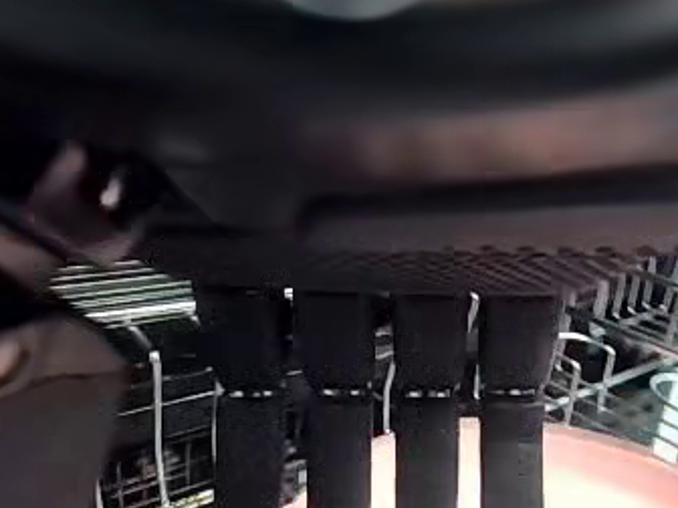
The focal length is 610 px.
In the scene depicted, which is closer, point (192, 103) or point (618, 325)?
point (192, 103)

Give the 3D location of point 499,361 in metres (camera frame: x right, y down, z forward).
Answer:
(0.036, 0.024, 0.131)

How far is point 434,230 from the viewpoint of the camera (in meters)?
0.07

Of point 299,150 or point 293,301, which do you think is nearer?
point 299,150

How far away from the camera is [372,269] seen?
8.6 centimetres

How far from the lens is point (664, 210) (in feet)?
0.21

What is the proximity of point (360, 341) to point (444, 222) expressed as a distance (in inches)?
2.45

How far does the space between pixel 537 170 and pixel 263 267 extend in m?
0.04

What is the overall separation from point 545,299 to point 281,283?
5.7 centimetres

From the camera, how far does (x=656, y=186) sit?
6.1 centimetres

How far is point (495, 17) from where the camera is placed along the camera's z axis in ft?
0.16

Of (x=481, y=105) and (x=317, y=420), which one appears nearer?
(x=481, y=105)

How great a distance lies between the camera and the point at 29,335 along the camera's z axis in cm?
6.7

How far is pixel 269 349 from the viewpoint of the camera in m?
0.13

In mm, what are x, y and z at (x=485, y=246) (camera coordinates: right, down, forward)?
(18, -1, 73)

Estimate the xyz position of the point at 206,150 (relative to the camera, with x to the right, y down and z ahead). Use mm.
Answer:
(-12, -9, 62)

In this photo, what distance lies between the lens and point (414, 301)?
11.3 centimetres

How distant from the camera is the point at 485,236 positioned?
2.76 inches

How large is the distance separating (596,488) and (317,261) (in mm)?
202

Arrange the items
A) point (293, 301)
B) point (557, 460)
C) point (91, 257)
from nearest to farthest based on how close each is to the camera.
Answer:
point (91, 257) < point (293, 301) < point (557, 460)

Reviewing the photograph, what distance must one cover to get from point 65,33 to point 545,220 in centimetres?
4.7

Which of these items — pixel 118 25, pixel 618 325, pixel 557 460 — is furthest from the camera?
pixel 618 325
